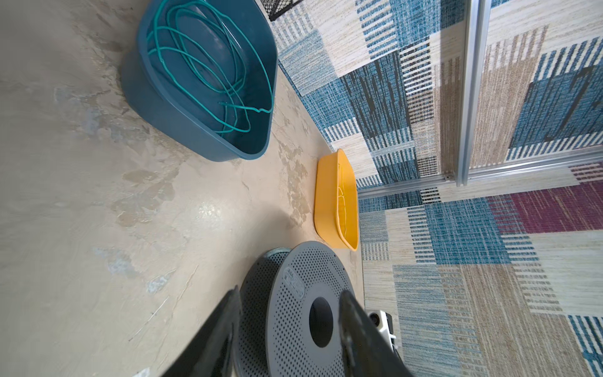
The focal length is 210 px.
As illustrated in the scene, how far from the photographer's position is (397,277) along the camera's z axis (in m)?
0.784

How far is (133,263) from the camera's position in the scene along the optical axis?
0.187 metres

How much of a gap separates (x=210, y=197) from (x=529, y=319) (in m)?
0.877

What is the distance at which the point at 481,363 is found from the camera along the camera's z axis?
584mm

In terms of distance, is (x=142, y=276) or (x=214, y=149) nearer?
(x=142, y=276)

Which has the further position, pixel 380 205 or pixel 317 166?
pixel 380 205

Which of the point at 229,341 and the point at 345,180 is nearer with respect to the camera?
the point at 229,341

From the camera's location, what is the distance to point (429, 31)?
0.452 meters

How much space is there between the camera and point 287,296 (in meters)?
0.255

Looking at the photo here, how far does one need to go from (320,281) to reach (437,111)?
1.924 feet

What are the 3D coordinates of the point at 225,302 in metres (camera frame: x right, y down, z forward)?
(-0.026, 0.045, 0.084)

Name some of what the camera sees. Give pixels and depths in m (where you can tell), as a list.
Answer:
- coiled teal cable (196, 65)
- spool (293, 313): 0.256 m

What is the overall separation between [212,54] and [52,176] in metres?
0.242

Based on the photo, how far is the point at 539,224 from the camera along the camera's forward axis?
2.119 feet

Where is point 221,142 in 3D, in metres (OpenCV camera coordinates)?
(-0.068, -0.037, 0.211)

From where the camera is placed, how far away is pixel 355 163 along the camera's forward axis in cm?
84.4

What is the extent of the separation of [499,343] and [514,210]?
0.381 meters

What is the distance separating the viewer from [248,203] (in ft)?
1.066
